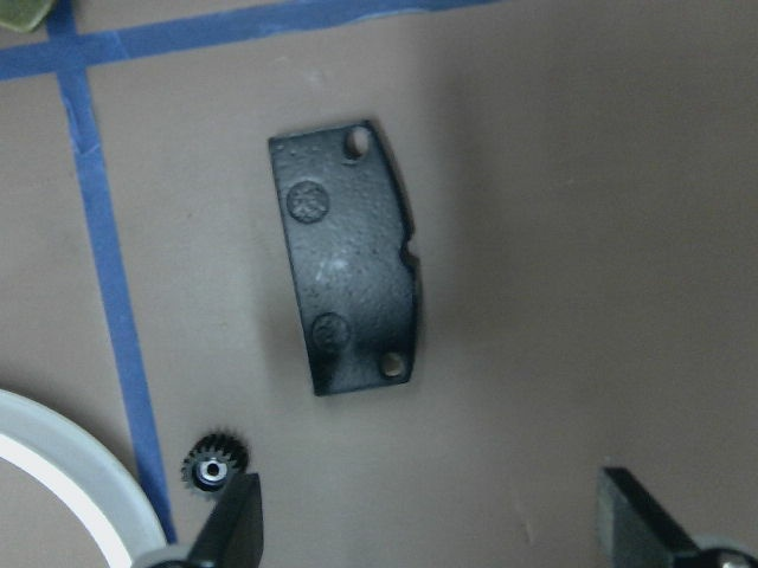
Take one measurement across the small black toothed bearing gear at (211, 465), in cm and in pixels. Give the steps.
Physical size ~ 2.5 cm
Edges: (189, 488), (237, 439)
Apparent size = sqrt((237 - 189)**2 + (488 - 439)**2) = 69 px
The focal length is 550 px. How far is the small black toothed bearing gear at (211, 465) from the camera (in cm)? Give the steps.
Distance from the camera = focal length * physical size / apparent size = 550 * 2.5 / 69 = 19.9 cm
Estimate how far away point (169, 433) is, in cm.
20.5
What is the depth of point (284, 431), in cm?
20.4
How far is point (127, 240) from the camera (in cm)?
19.3
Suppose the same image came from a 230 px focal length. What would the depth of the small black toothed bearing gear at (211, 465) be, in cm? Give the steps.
Distance from the camera = focal length * physical size / apparent size = 230 * 2.5 / 69 = 8.3 cm
